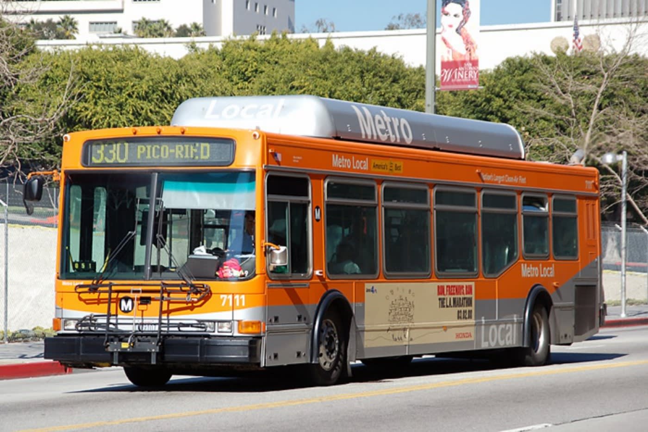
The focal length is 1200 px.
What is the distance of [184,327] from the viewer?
12453mm

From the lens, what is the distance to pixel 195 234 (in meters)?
12.6

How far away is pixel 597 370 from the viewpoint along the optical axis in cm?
1617

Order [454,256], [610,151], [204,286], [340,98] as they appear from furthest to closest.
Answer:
[340,98] > [610,151] > [454,256] > [204,286]

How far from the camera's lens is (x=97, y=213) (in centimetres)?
1307

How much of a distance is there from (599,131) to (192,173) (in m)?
29.8

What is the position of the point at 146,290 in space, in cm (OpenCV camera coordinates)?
(-186, 77, 1254)

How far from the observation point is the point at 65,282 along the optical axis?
1305 centimetres

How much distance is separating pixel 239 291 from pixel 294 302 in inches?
33.1

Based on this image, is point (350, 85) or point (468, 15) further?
point (350, 85)

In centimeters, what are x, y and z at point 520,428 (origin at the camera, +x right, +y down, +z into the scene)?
(168, 181, 1025)

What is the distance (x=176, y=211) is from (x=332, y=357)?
254 centimetres

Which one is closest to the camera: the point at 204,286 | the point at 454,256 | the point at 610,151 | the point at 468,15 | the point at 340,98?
the point at 204,286

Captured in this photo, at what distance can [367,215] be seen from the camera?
1434cm

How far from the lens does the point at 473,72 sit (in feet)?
82.0

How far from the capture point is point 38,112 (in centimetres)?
2739

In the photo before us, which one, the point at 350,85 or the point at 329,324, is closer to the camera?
the point at 329,324

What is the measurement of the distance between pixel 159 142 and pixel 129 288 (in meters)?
1.63

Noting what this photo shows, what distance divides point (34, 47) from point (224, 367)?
29.0 meters

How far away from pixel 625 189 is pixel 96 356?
863 inches

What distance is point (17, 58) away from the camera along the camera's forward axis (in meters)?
23.2

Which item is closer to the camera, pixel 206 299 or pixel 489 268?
pixel 206 299

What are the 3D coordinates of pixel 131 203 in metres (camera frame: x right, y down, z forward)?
(-2.07, -0.13, 12.88)
